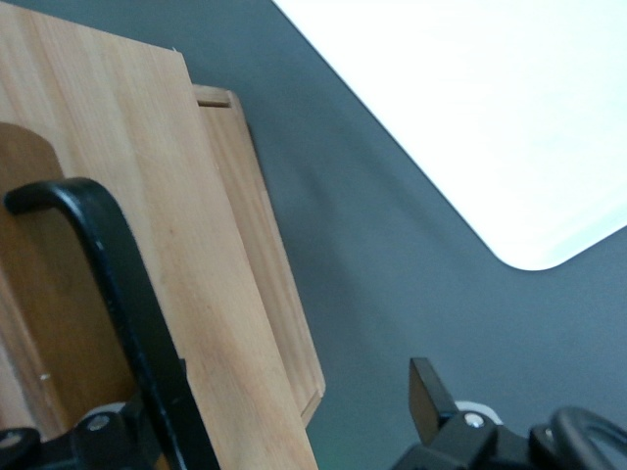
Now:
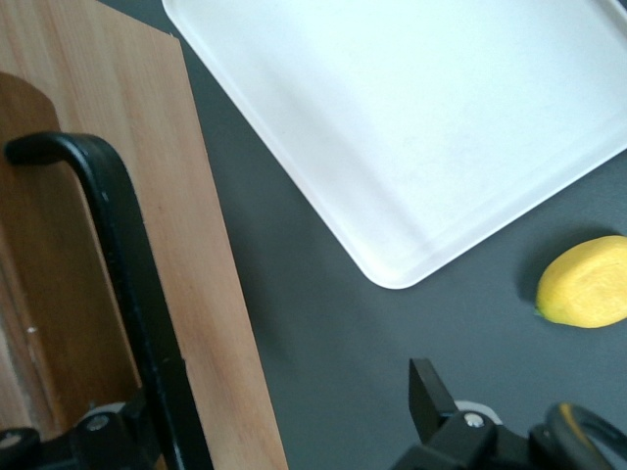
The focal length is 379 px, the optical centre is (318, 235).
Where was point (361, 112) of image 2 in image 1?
[491, 68]
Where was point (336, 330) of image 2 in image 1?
[456, 318]
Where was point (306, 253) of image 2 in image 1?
[420, 234]
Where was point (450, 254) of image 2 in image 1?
[603, 227]
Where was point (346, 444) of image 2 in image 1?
hidden
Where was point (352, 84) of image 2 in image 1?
[479, 36]
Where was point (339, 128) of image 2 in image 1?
[462, 90]
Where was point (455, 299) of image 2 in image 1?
[607, 279]
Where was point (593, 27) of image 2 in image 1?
out of view
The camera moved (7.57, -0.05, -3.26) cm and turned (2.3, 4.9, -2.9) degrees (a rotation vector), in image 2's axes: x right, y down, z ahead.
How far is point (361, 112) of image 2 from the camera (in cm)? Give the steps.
Match in image 1: (491, 68)
Lens distortion: small
Without the rotation = (491, 68) rotated by (-2.3, -4.9, 2.9) degrees = (458, 99)
Parallax in x = 458 − 361 = 97 px
Pixels from centre = 458 − 318 = 140 px
Depth = (focal length × move right − pixels from centre × move ahead) ÷ parallax = (379 × 7.57 − 140 × (-3.26)) ÷ 97 = (2869.03 − (-456.4)) ÷ 97 = 3325.43 ÷ 97 = 34.3 cm
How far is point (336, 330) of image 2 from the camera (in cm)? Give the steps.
Match in image 1: (456, 318)
Lens distortion: small
Without the rotation = (456, 318) rotated by (-2.3, -4.9, 2.9) degrees = (417, 338)
Parallax in x = 417 − 336 = 81 px
Pixels from centre = 417 − 318 = 99 px
Depth = (focal length × move right − pixels from centre × move ahead) ÷ parallax = (379 × 7.57 − 99 × (-3.26)) ÷ 81 = (2869.03 − (-322.74)) ÷ 81 = 3191.77 ÷ 81 = 39.4 cm
